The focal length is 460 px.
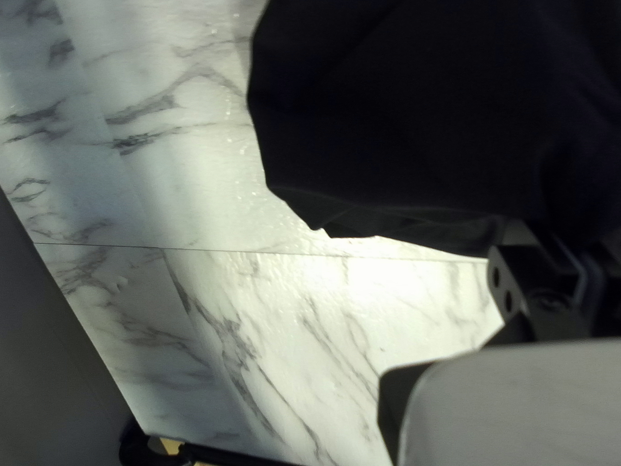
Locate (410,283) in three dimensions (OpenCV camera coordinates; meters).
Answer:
(0.077, 0.039, 0.352)

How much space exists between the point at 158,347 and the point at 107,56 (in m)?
0.306

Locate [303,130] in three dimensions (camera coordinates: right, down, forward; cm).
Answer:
(-0.3, -5.6, 25.9)

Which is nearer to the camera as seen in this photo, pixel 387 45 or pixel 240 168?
pixel 387 45

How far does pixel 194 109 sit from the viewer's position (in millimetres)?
340

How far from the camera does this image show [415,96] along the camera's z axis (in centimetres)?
21.6

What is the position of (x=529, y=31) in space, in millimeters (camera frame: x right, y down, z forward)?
(86, -79, 178)

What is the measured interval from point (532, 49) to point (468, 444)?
0.166m

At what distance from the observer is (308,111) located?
262 mm

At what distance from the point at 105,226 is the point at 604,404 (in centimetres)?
44.3

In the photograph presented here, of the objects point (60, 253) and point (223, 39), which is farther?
point (60, 253)

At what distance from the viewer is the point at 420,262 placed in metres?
0.338

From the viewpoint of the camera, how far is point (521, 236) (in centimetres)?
13.7

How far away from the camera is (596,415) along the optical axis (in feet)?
0.202

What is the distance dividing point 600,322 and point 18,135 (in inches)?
17.88

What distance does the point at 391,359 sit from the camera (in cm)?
40.3

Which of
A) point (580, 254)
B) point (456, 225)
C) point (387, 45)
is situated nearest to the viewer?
point (580, 254)

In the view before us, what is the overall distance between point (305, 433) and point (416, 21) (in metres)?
0.440

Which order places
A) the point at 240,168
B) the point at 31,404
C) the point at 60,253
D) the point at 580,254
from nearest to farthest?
the point at 580,254 → the point at 240,168 → the point at 60,253 → the point at 31,404

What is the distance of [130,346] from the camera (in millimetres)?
537

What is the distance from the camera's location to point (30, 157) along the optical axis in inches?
16.80

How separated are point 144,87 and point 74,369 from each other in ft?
1.251

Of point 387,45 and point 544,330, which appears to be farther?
point 387,45
